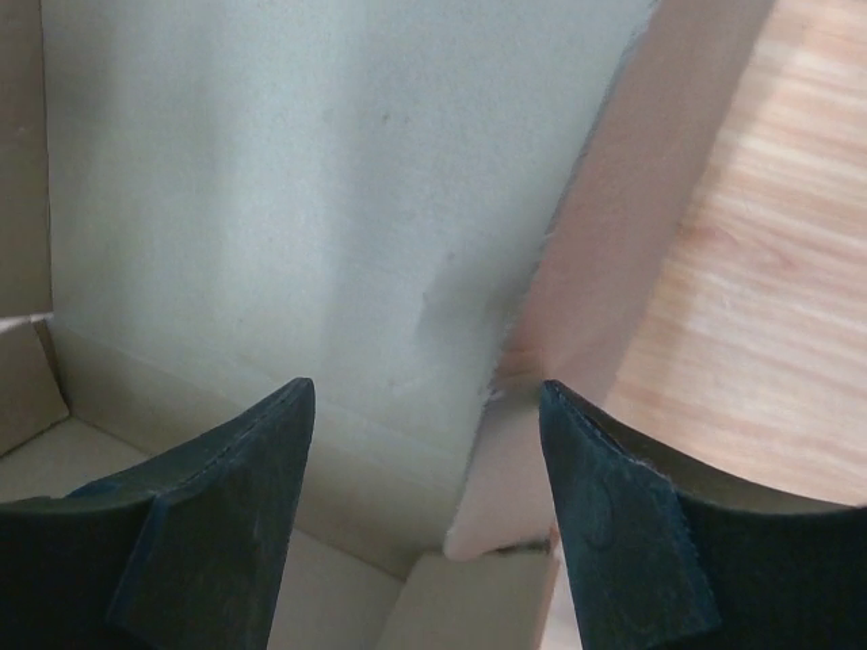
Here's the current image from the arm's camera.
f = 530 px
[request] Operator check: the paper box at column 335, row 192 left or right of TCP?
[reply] Left, that's it.
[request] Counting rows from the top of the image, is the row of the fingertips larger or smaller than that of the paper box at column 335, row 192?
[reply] The row number is larger for the fingertips.
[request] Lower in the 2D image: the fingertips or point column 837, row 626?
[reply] In the 2D image, point column 837, row 626 appears lower than the fingertips.
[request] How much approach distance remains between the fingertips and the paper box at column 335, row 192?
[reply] Roughly 0.075 metres ahead of the tips.
